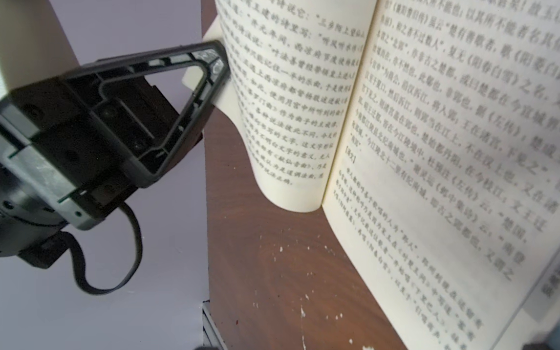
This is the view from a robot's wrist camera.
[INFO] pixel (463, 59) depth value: 103 mm
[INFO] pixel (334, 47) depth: 146 mm
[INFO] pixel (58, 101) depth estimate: 204 mm
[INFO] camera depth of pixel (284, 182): 197 mm
